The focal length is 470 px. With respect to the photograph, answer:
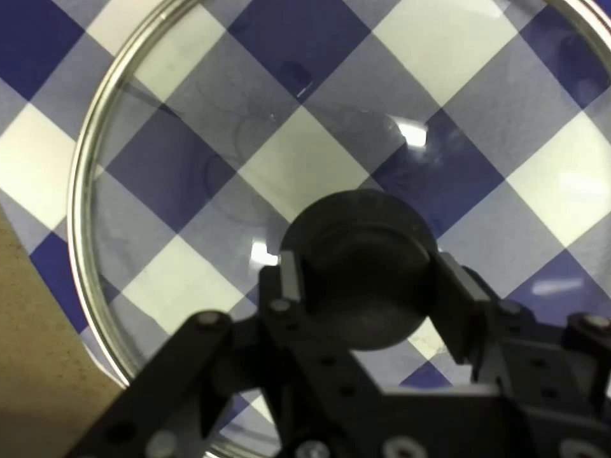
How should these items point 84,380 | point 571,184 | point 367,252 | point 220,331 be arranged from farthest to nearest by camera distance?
point 84,380 > point 571,184 > point 367,252 > point 220,331

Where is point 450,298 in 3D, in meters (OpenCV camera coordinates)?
(0.045, 0.022, 0.150)

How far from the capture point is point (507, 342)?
0.353 feet

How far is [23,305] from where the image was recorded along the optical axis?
1.029 m

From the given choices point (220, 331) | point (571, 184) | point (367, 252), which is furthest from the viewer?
point (571, 184)

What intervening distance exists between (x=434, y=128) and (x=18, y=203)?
0.197m

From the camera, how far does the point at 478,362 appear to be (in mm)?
134

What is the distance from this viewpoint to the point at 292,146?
0.211 m

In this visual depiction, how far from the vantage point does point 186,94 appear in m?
0.204

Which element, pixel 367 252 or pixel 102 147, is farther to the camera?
pixel 102 147

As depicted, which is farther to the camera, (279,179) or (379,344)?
(279,179)

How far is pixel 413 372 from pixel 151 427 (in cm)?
18.8

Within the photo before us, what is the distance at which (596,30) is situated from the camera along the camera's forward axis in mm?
192

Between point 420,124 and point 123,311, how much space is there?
0.169 metres

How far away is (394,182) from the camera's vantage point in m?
0.217

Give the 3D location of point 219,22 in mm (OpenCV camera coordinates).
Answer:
(-36, -88, 196)

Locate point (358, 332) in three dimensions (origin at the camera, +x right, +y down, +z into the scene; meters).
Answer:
(0.018, 0.035, 0.161)

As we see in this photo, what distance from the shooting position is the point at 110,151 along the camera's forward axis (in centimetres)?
21.0

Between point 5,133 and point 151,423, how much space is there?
0.602 feet

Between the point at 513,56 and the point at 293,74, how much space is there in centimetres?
9.3

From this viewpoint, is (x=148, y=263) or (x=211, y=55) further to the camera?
(x=148, y=263)

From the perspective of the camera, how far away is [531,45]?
203mm

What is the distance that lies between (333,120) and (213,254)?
0.085 meters
